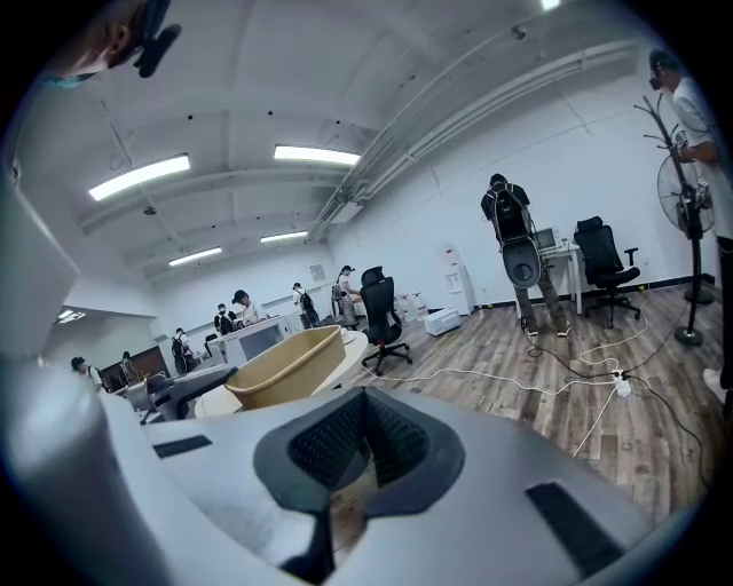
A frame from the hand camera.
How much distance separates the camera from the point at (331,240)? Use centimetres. 549.6 centimetres
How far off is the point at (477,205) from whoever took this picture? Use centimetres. 217.7 centimetres
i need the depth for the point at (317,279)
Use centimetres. 528.2 centimetres
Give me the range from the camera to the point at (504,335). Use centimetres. 153.9 centimetres
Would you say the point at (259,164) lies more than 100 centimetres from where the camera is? yep
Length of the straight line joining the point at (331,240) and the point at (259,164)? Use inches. 135.2 inches
